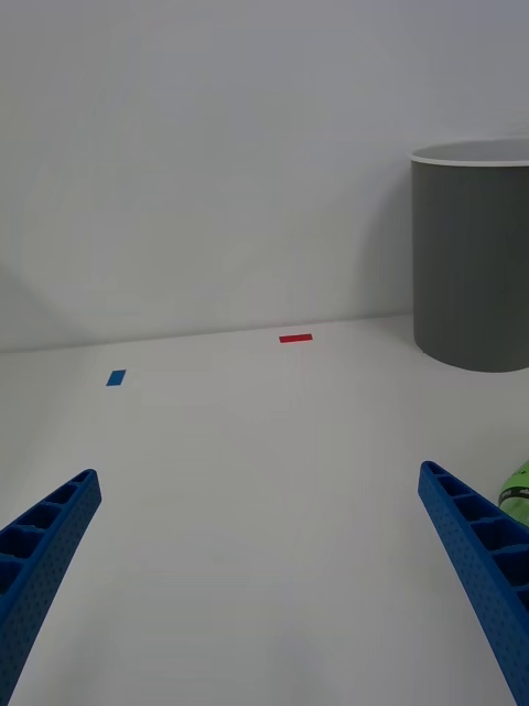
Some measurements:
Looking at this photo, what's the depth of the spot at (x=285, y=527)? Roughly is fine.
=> 0.34 m
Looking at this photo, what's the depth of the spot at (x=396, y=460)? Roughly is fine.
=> 0.39 m
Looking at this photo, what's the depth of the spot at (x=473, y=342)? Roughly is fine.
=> 0.49 m
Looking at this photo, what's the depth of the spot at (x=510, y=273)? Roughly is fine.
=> 0.43 m
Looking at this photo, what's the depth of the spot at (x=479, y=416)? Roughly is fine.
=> 0.44 m
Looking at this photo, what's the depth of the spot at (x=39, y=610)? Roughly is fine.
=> 0.10 m
